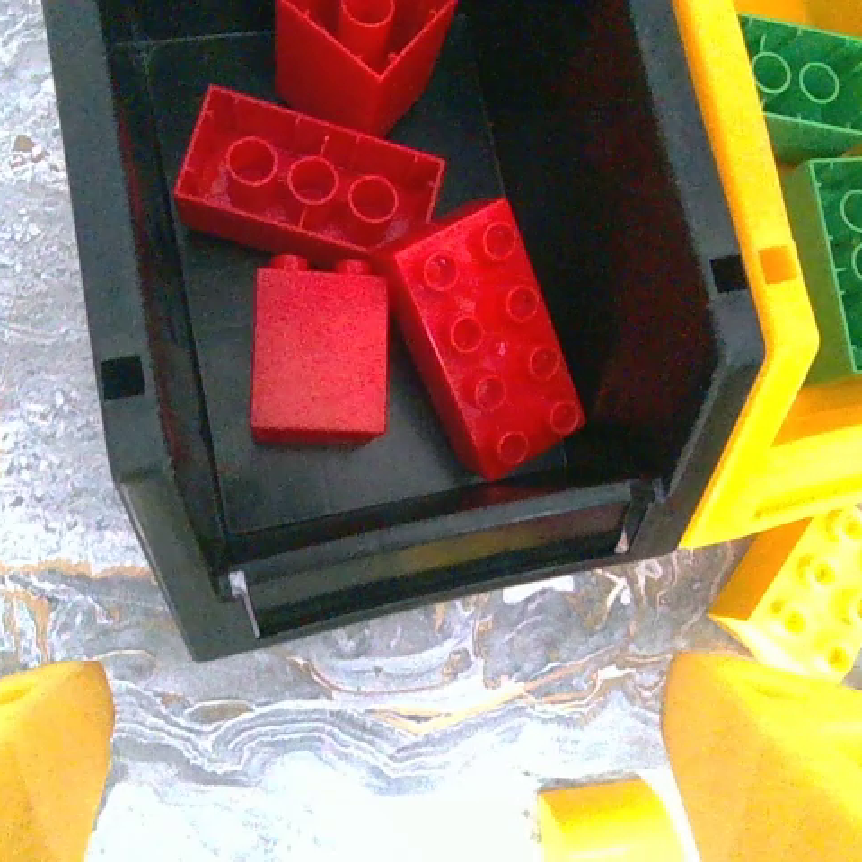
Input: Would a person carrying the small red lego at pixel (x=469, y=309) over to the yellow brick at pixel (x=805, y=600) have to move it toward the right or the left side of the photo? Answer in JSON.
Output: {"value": "right"}
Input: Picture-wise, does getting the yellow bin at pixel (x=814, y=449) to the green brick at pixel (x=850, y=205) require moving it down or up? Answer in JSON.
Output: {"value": "up"}
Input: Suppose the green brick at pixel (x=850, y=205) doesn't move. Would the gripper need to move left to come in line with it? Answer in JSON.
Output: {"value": false}
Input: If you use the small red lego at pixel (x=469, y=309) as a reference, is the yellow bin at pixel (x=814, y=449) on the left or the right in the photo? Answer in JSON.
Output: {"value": "right"}
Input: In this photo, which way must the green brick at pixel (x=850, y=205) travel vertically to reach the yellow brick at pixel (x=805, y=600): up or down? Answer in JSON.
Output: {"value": "down"}
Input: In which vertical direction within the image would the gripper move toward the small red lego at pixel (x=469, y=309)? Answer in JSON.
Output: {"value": "up"}
